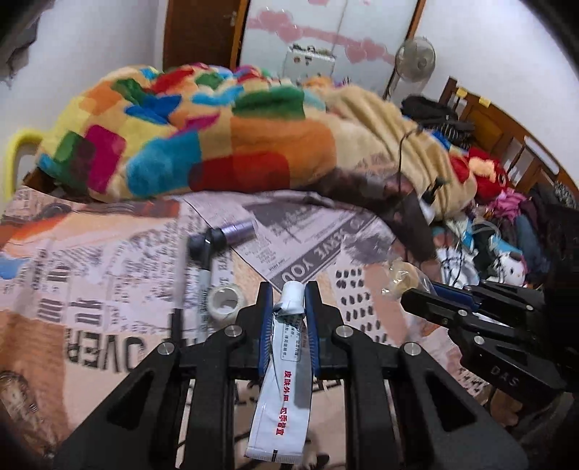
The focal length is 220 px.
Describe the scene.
A black gripper reaches over a surface covered with a printed cloth, with a white item with red print between its fingers. A flashlight-like object and a white ring lie further back. Behind them are a heaped blanket, a small fan and assorted clutter.
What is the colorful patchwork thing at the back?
It's a blanket or quilt, bunched up in a heap.
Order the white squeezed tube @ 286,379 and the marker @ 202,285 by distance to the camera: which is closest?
white squeezed tube
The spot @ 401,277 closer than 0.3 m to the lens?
yes
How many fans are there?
Just one.
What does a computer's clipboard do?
It temporarily holds whatever you copy or cut so you can paste it elsewhere.
